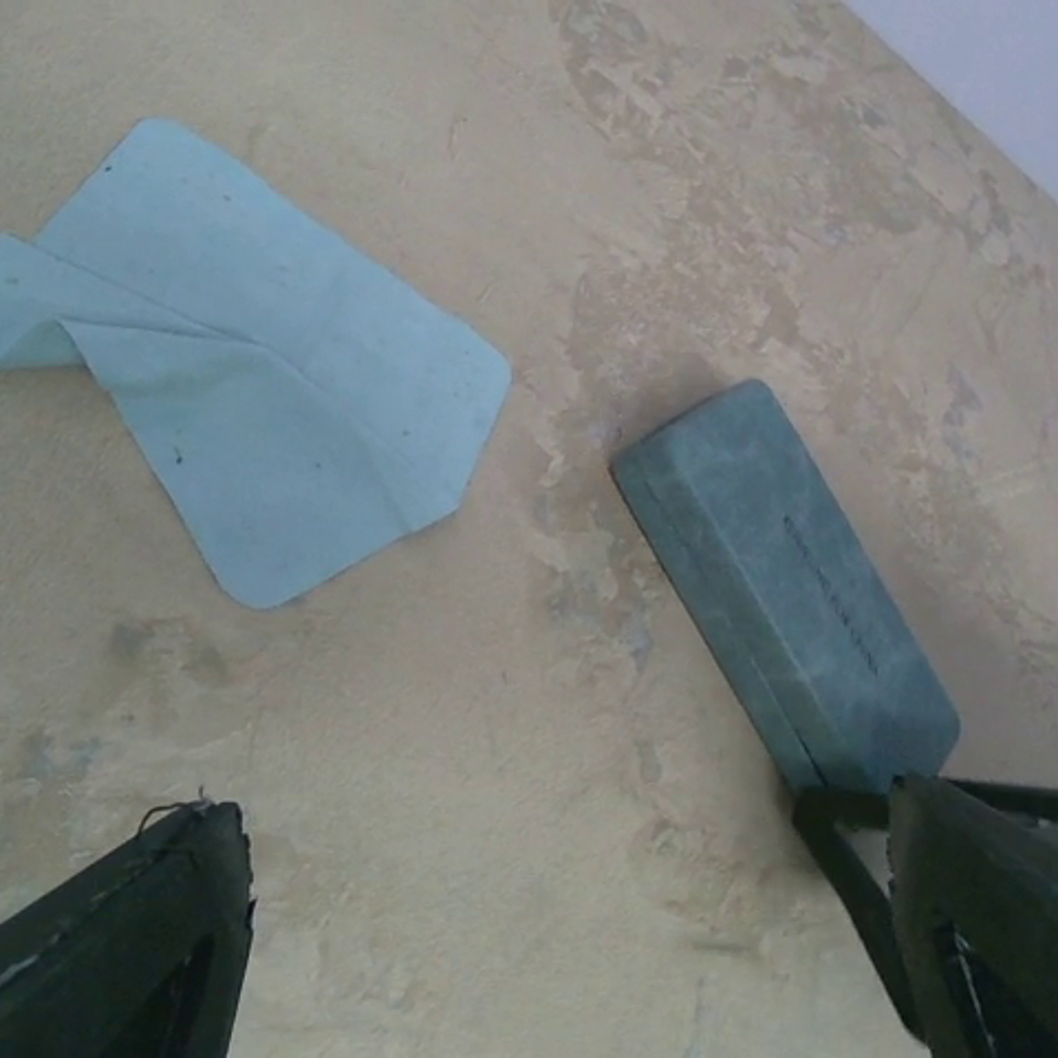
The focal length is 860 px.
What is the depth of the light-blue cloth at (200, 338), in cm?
23.0
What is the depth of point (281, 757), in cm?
22.1
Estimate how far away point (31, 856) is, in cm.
18.7
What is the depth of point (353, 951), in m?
0.218
